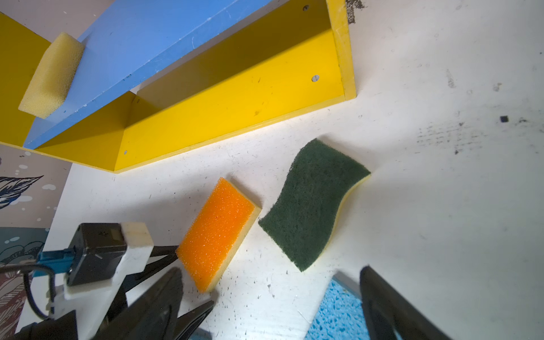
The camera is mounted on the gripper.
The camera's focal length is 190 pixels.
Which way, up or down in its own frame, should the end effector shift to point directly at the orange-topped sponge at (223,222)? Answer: down
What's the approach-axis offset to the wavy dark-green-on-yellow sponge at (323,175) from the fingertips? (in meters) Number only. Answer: 0.108
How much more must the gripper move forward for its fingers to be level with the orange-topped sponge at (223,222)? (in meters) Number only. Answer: 0.122
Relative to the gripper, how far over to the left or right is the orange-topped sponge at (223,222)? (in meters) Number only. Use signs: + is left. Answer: 0.060
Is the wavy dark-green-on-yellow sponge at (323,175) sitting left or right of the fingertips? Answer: right
